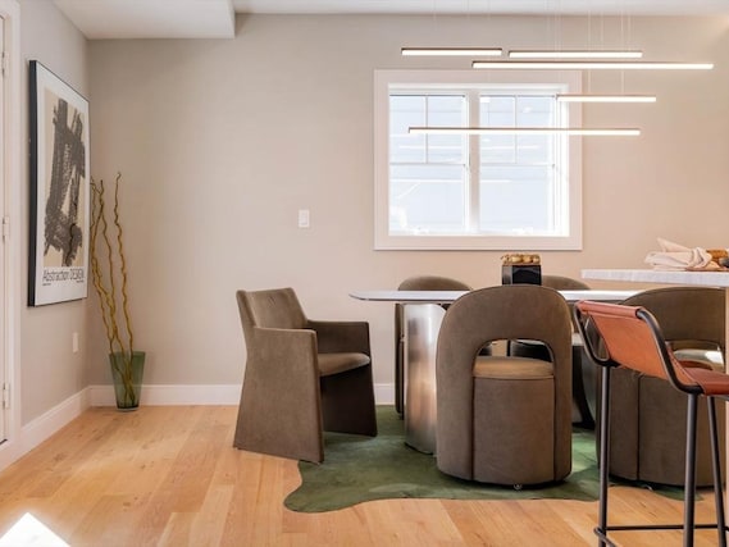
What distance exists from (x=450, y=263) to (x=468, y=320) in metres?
1.93

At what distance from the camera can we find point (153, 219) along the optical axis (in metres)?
4.63

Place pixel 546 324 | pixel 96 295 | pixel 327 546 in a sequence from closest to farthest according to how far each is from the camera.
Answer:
pixel 327 546 < pixel 546 324 < pixel 96 295

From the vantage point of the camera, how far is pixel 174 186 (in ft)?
15.2

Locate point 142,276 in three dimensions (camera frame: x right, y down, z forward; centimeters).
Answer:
(-146, 2, 462)

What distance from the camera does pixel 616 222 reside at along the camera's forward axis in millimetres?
4756

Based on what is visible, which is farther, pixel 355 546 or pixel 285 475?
pixel 285 475

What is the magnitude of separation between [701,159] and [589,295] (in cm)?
202

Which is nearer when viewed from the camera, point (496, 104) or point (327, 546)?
point (327, 546)

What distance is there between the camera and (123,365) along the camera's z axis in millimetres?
4433

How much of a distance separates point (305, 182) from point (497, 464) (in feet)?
8.16

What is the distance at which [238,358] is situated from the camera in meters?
4.67

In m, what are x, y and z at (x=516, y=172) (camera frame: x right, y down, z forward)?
(1.05, -0.69, 4.85)

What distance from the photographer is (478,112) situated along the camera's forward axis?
15.7 ft

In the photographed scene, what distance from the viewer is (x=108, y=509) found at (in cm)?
259

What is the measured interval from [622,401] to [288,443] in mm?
1481

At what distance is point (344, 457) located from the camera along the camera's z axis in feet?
10.8

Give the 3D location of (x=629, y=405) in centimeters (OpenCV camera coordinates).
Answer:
(106, 53, 282)

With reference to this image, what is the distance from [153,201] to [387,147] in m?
1.59

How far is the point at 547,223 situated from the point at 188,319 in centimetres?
251

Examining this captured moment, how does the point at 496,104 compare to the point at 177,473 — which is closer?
the point at 177,473

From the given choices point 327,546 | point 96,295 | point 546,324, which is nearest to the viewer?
point 327,546

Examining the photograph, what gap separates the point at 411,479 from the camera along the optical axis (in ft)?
9.69
